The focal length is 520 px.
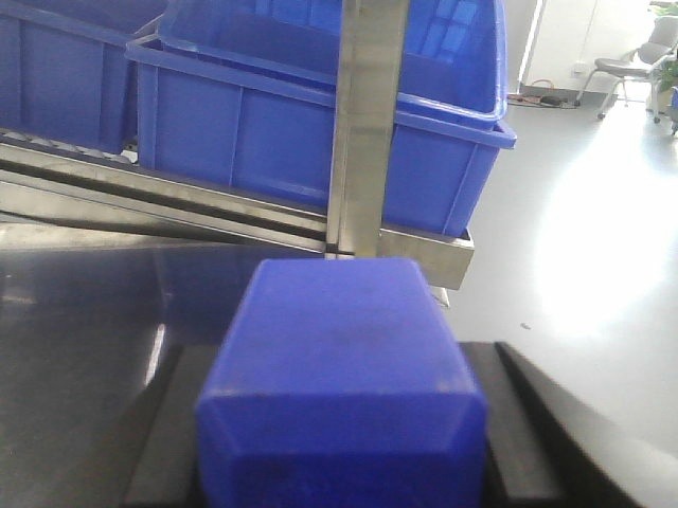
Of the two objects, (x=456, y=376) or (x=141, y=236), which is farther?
(x=141, y=236)

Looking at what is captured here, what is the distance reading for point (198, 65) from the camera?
59.8 centimetres

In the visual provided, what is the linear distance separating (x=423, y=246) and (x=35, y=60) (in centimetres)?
53.5

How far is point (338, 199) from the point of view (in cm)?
59.6

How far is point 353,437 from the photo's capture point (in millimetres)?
71

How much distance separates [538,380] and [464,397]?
1.15 inches

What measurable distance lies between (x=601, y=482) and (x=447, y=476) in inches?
0.74

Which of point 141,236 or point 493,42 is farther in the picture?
point 493,42

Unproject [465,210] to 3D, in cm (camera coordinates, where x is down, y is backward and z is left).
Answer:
(-3.3, -67.0, -16.1)

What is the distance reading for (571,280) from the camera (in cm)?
193.4

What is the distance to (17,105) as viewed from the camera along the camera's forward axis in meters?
0.68

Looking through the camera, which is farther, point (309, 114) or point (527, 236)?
point (527, 236)

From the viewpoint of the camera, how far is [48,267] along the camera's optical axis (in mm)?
544

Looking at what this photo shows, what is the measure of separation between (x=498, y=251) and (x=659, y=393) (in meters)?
0.77

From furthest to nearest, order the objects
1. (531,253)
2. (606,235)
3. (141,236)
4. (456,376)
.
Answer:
(606,235) → (531,253) → (141,236) → (456,376)

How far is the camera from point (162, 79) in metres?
0.61

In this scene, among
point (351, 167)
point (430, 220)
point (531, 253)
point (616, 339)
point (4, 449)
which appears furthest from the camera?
point (531, 253)

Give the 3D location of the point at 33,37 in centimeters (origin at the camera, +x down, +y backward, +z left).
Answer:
(-24.1, -64.1, 37.1)

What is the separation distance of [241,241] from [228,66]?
20.7 cm

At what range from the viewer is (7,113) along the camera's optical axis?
2.245 ft

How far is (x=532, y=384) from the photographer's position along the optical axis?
9.1 cm

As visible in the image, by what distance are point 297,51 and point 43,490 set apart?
0.69m

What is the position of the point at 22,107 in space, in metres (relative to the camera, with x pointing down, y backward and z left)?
(-0.166, -0.681, 0.407)
